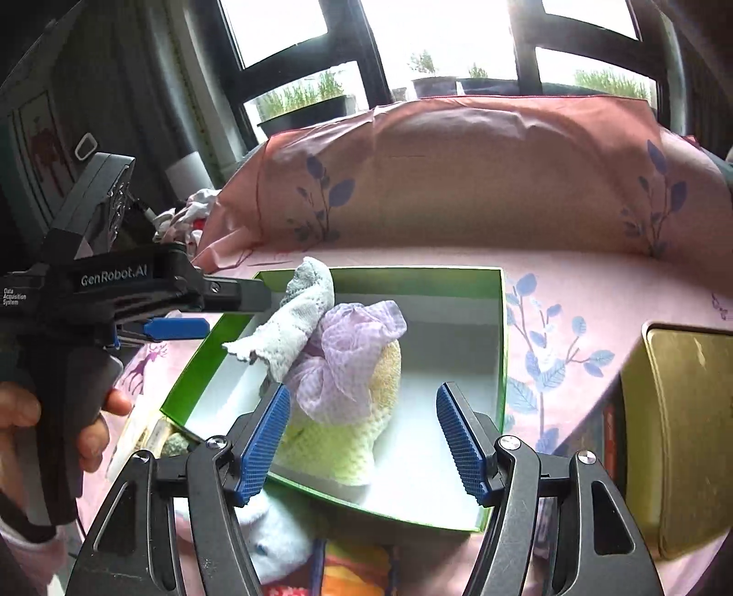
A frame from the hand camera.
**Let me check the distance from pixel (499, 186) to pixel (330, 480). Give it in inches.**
16.8

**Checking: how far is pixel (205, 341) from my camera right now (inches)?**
10.1

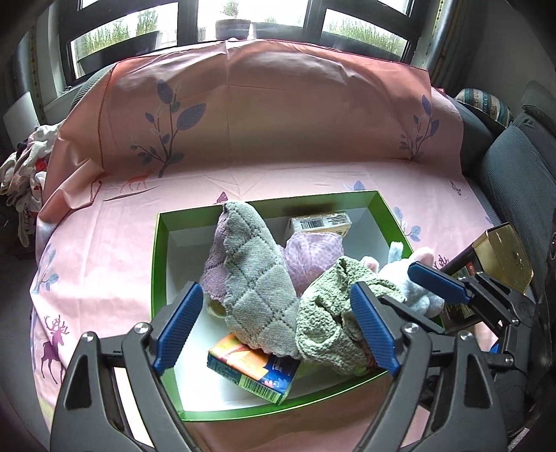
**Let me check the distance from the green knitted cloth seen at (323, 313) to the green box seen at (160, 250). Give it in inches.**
6.5

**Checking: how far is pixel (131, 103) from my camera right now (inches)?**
10.9

